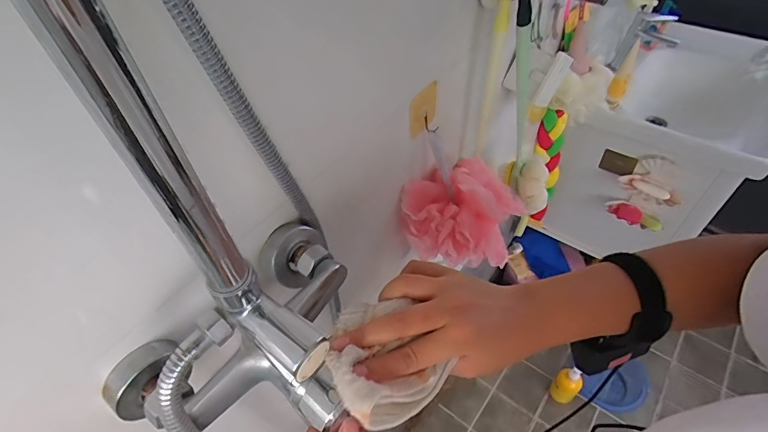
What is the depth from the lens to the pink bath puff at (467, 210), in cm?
58.9
